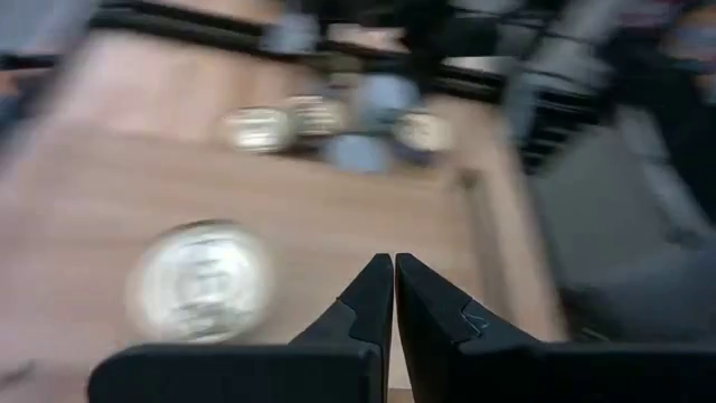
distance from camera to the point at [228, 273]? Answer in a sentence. Measured from the camera, the point at [228, 273] is 24.1 centimeters away.
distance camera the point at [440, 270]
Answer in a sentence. The distance between the lens and the point at [440, 270] is 32.7 centimeters.
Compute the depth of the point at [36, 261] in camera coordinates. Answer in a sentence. The picture puts the point at [36, 261] at a depth of 25.1 centimeters.
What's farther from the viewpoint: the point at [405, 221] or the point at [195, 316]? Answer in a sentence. Looking at the point at [405, 221] and the point at [195, 316], the one further back is the point at [405, 221].
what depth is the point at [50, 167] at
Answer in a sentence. Along the camera's viewing axis, the point at [50, 167] is 28.8 centimeters out.
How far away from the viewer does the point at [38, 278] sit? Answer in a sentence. Along the camera's viewing axis, the point at [38, 278] is 24.6 centimeters out.
